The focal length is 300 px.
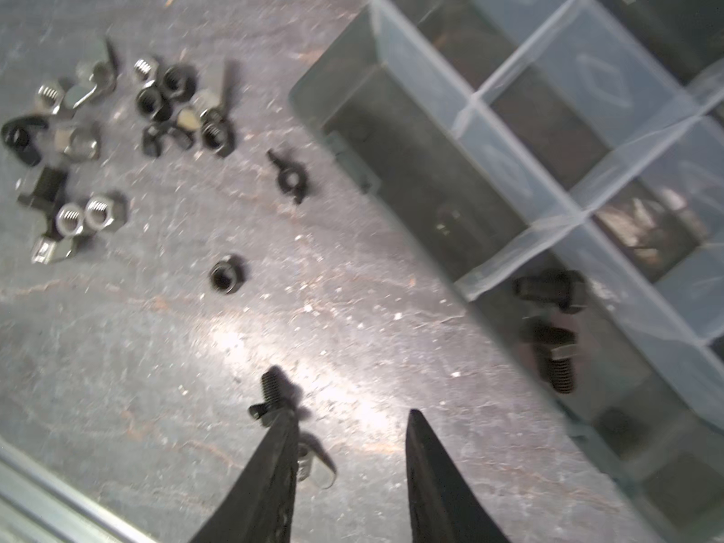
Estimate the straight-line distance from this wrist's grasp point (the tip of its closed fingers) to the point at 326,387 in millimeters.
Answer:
131

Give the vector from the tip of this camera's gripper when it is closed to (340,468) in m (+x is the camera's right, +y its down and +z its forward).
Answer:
(-0.013, 0.085, 0.128)

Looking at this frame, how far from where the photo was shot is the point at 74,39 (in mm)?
232

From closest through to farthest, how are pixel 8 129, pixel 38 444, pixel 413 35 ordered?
pixel 413 35 → pixel 8 129 → pixel 38 444

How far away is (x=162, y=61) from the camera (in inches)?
8.84

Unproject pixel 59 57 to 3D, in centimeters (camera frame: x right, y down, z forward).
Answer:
(-24.8, -16.3, 23.5)

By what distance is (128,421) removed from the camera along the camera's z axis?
9.53 inches

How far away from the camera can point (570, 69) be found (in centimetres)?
17.3

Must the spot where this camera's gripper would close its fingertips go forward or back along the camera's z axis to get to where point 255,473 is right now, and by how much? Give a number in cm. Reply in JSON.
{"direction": "back", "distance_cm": 2.6}

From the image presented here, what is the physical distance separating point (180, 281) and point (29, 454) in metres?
0.202

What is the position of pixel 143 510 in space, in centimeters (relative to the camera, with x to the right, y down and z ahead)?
(-17.6, 17.9, 24.4)

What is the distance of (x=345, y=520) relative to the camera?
226 millimetres

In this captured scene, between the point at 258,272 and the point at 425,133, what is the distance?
0.488 ft

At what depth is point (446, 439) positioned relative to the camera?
21.5 cm

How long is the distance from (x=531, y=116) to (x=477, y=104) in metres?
0.073

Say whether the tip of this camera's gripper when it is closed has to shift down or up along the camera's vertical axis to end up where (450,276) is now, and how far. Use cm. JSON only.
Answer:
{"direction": "up", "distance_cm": 4.5}

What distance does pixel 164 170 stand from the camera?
0.229 metres

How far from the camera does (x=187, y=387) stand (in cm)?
23.5

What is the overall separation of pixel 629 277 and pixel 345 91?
0.613 ft

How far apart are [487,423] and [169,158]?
0.293 metres

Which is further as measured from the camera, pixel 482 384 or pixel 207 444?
pixel 207 444

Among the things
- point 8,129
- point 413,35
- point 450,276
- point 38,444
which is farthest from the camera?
point 38,444

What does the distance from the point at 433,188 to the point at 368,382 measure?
0.438 feet

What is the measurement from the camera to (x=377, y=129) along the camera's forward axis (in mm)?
207

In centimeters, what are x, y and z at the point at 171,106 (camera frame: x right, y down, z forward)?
(-14.6, -11.8, 22.5)

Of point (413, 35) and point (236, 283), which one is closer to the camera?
point (413, 35)

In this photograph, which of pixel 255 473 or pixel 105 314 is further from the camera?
pixel 105 314
